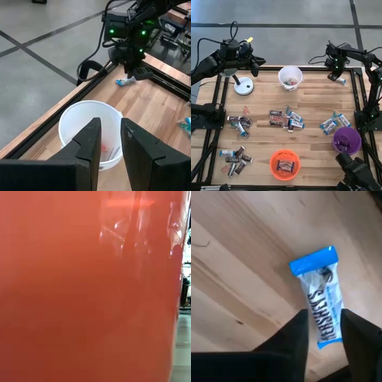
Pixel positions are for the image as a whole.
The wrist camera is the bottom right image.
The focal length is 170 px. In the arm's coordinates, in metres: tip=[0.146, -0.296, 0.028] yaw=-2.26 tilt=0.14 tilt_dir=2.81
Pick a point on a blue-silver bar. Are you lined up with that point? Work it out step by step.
Blue-silver bar: at (320, 299)
Where the gripper would land: (322, 298)
Gap right in the image ≈ -0.002 m
Gap up in the image ≈ -0.001 m
Image right, in the arm's axes = (cos(yaw), sin(yaw)) = (cos(-2.26), sin(-2.26)) = (-0.636, -0.772)
Image up, in the arm's axes = (-sin(yaw), cos(yaw)) = (0.772, -0.636)
Move = gap right × image right + gap up × image up = -0.002 × (-0.636, -0.772) + (-0.001) × (0.772, -0.636) = (0.001, 0.002) m
New position = tip + move = (0.146, -0.296) + (0.001, 0.002) = (0.147, -0.294) m
Length of the move = √(0.001² + 0.002²) = 0.002 m
Lined up (within 0.02 m)? 0.002 < 0.02, so yes
